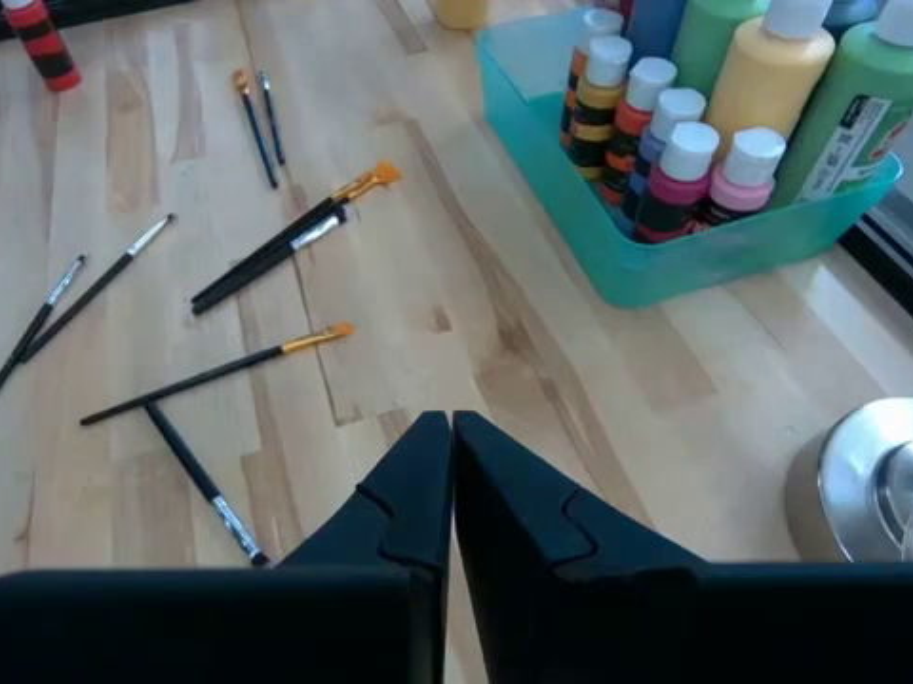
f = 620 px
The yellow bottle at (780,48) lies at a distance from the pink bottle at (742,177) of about 6.6cm.
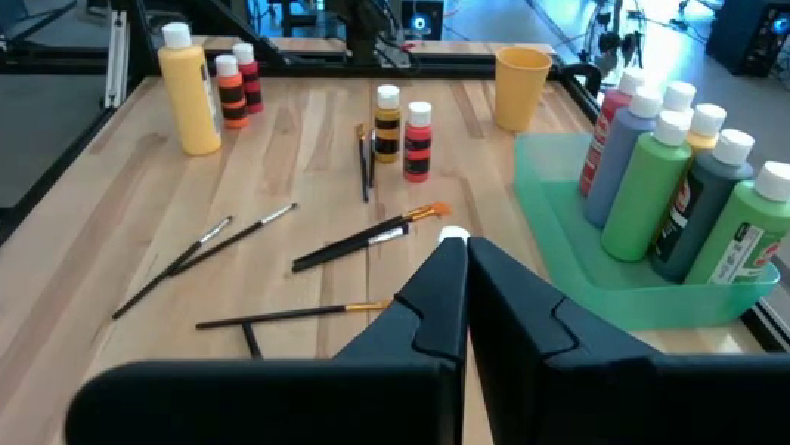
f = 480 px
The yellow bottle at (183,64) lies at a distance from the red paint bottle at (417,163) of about 29.4cm.
